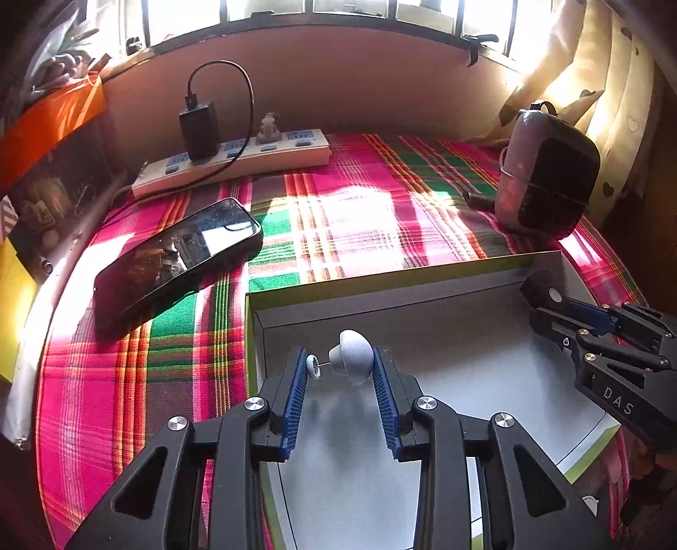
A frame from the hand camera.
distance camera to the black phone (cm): 17
